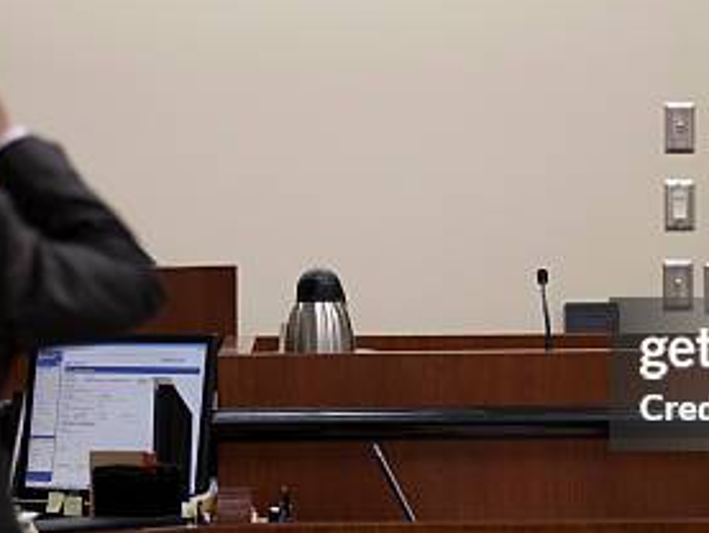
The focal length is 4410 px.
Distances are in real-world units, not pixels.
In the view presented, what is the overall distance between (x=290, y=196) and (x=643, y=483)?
4032 millimetres

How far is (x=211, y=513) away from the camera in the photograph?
23.6ft

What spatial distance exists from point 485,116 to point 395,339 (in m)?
0.73

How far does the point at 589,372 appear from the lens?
7.99 meters

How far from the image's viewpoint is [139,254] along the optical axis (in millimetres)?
4257

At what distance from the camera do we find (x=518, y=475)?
8008 millimetres

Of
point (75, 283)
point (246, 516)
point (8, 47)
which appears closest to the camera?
point (75, 283)

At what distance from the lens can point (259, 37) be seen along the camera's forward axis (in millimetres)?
11895

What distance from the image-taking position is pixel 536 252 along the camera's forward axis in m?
11.9

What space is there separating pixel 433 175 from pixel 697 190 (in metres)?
0.72

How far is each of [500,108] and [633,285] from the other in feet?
1.97

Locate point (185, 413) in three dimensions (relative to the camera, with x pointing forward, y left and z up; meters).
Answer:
(7.57, 0.29, -0.25)

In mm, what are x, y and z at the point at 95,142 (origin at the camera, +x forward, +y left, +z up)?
(11933, 699, 336)

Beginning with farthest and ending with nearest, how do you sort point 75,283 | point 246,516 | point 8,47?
1. point 8,47
2. point 246,516
3. point 75,283

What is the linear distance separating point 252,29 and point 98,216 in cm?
765

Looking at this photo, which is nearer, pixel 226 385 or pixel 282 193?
pixel 226 385

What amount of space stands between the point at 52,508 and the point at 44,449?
0.86 feet

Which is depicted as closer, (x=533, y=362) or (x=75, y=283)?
(x=75, y=283)

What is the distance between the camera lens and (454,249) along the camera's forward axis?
39.1ft

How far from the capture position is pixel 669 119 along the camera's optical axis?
11.9m

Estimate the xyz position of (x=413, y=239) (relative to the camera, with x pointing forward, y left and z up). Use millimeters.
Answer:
(11922, -159, 73)

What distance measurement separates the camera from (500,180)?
1192cm
